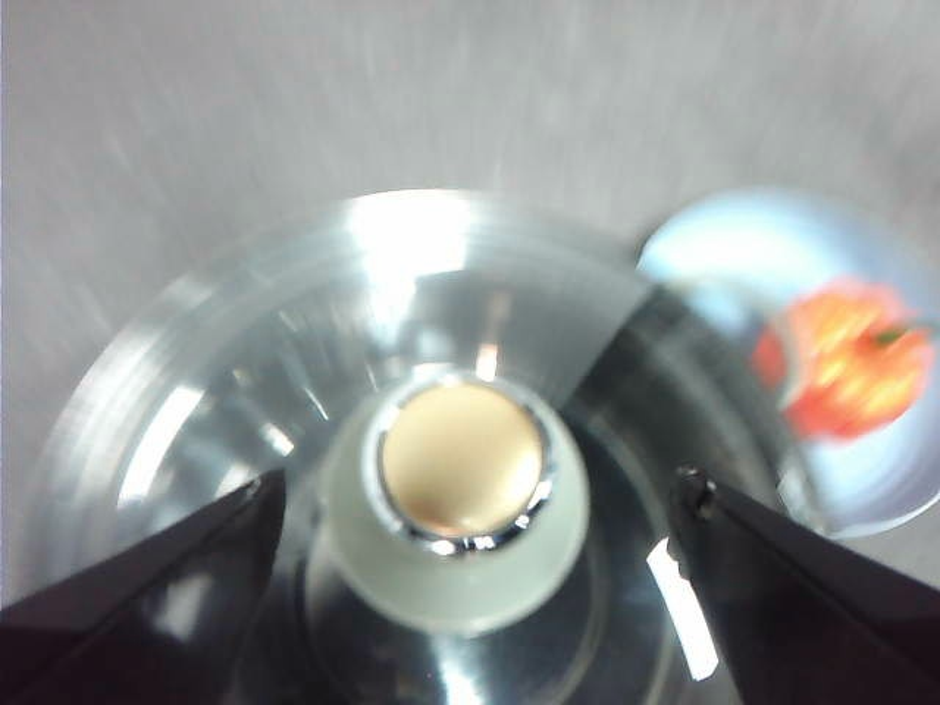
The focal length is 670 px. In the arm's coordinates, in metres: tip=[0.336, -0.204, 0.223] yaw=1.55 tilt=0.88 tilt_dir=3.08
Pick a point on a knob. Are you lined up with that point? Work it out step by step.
Knob: pixel (463, 501)
Spot straight below the gripper: (477, 518)
Error right in the picture ≈ -0.003 m
Error up in the picture ≈ 0.004 m
Picture right, in the arm's axes = (cos(yaw), sin(yaw)) = (cos(1.55), sin(1.55)) = (0.021, 1.000)
Picture up, in the arm's axes = (-sin(yaw), cos(yaw)) = (-1.000, 0.021)
Move = error right × picture right + error up × picture up = -0.003 × (0.021, 1.000) + 0.004 × (-1.000, 0.021) = (-0.004, -0.003) m
New position = tip + move = (0.336, -0.204) + (-0.004, -0.003) = (0.332, -0.207) m
Distance to move = √((-0.004)² + (-0.003)²) = 0.005 m
Lined up (within 0.02 m)? 0.005 < 0.02, so yes
